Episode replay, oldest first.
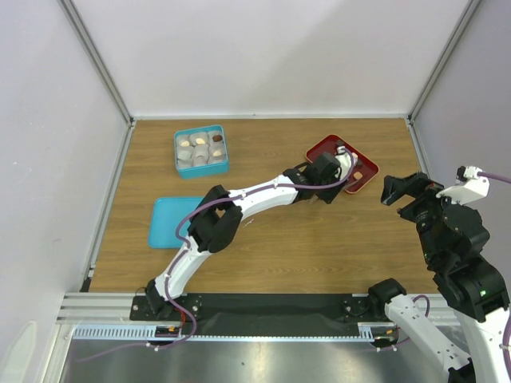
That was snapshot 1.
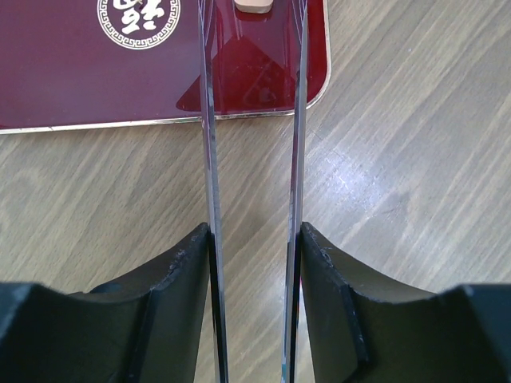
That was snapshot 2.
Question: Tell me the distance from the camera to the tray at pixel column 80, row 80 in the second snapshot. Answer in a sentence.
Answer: The tray at pixel column 80, row 80 in the second snapshot is at a depth of 20 cm.

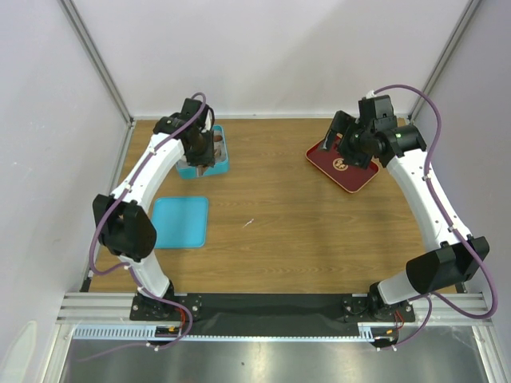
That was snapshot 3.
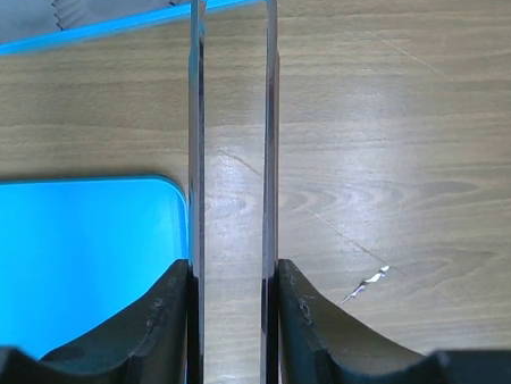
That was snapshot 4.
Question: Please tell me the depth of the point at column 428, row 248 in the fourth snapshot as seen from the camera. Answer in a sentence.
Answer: The photo places the point at column 428, row 248 in the fourth snapshot at a depth of 35 cm.

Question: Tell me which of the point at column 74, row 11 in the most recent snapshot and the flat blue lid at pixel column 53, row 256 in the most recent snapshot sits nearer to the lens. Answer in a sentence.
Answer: The point at column 74, row 11 in the most recent snapshot and the flat blue lid at pixel column 53, row 256 in the most recent snapshot differ in depth, and the closer of them is the point at column 74, row 11 in the most recent snapshot.

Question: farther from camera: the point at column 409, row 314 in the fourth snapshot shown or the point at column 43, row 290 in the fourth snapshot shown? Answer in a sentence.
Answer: For the point at column 409, row 314 in the fourth snapshot shown versus the point at column 43, row 290 in the fourth snapshot shown, the deeper object is the point at column 409, row 314 in the fourth snapshot shown.

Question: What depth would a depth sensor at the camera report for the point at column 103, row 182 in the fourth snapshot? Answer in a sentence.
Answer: In camera coordinates, the point at column 103, row 182 in the fourth snapshot has a depth of 31 cm.

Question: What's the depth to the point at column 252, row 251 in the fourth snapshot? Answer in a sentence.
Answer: In camera coordinates, the point at column 252, row 251 in the fourth snapshot has a depth of 34 cm.

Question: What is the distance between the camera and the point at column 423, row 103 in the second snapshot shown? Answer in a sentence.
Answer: Looking through the camera, the point at column 423, row 103 in the second snapshot shown is about 21 cm away.

